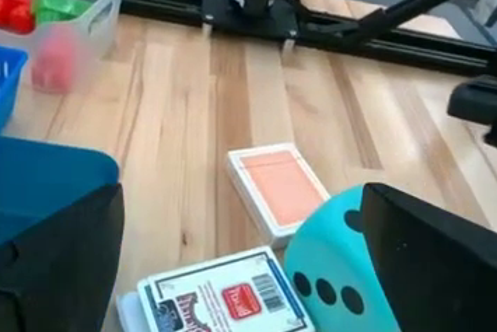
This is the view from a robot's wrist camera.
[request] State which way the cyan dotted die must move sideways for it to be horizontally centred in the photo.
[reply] Left
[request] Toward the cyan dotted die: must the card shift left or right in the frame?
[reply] Right
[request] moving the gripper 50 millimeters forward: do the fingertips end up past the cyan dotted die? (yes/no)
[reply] No
